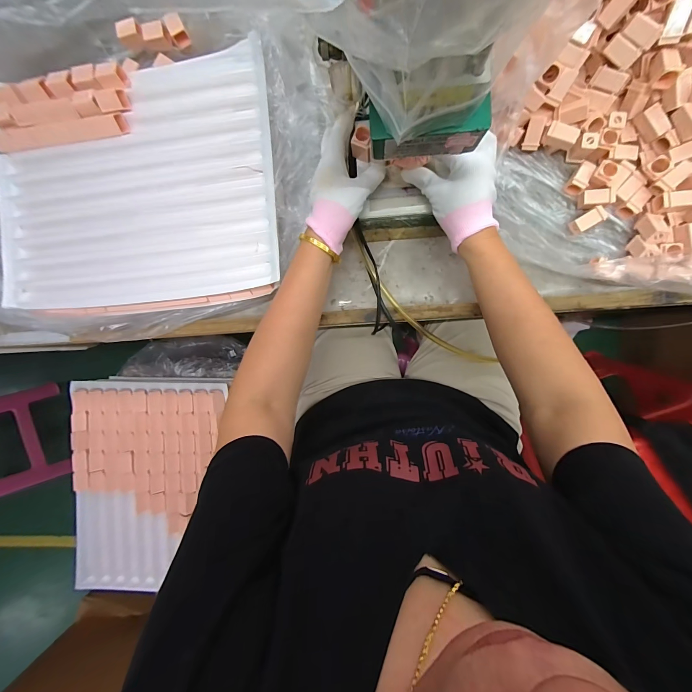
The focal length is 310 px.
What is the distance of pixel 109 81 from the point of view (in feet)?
1.338

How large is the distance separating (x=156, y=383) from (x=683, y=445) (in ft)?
3.120

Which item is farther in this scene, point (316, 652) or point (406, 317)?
point (406, 317)

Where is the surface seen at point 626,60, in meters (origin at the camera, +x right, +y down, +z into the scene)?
(0.319, -0.325, 0.349)

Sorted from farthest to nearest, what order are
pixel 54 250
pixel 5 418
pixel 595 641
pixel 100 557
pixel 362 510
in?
1. pixel 5 418
2. pixel 100 557
3. pixel 54 250
4. pixel 362 510
5. pixel 595 641

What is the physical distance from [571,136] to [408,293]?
0.876 feet

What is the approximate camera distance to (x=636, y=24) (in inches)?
13.06

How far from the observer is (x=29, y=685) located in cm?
73.0

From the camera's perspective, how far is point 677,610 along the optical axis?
17.1 centimetres

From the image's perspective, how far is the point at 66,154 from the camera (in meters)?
0.423

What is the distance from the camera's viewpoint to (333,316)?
42.7 centimetres

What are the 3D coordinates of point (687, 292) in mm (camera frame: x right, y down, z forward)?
(414, -65, 373)

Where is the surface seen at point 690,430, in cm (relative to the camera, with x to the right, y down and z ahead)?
(59.6, 14.5, 53.1)

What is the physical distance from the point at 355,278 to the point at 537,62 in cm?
29.0

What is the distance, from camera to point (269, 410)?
337mm

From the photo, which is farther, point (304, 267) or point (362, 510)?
point (304, 267)

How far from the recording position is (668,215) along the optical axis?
383 millimetres

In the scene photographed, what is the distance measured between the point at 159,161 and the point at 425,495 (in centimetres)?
51.9

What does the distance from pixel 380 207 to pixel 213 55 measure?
12.02 inches

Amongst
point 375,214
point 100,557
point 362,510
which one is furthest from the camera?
point 100,557

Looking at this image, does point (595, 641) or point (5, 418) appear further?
point (5, 418)

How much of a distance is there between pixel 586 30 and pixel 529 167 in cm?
13.5

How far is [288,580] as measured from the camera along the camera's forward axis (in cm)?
19.4
